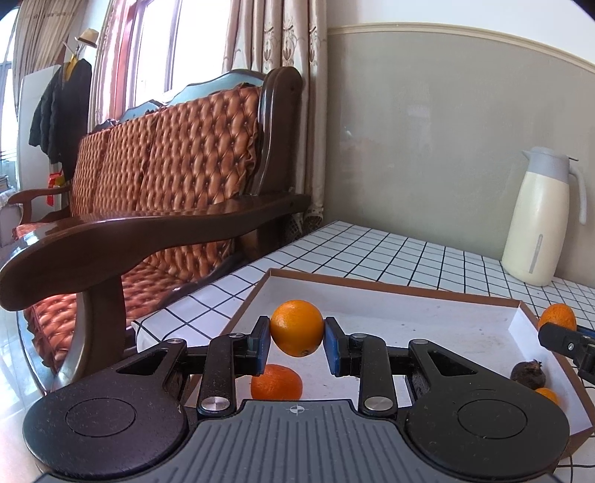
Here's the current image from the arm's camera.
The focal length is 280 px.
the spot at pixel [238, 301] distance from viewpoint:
34.8 cm
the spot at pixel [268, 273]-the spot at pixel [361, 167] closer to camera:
the spot at pixel [268, 273]
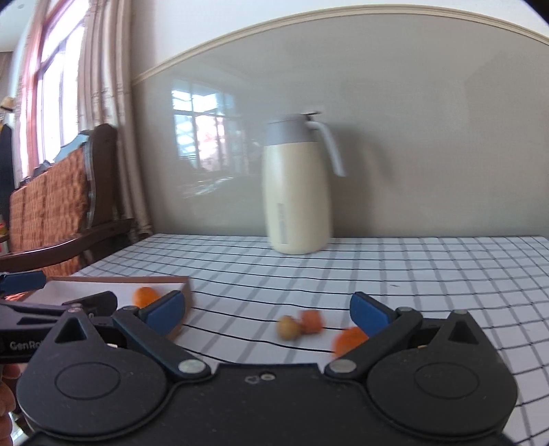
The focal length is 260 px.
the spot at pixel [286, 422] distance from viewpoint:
4.0 cm
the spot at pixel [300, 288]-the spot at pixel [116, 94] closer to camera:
the spot at pixel [300, 288]
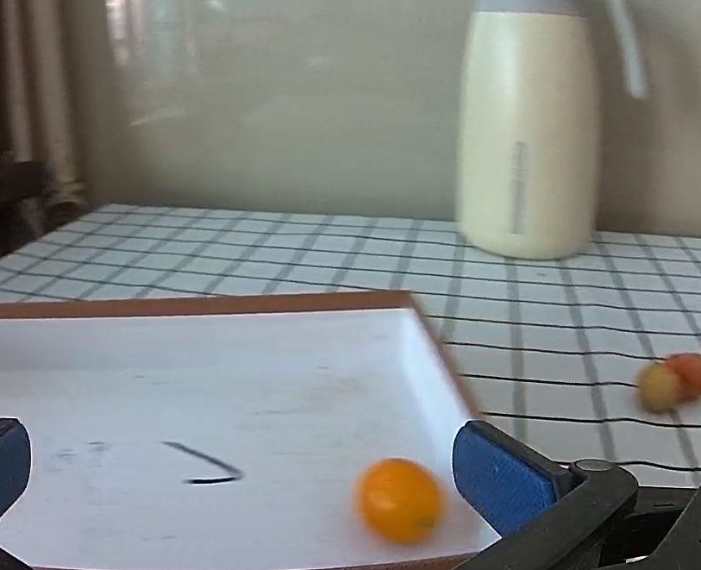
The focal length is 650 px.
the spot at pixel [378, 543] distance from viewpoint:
25.1 cm
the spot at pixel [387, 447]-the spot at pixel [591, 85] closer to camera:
the spot at pixel [387, 447]
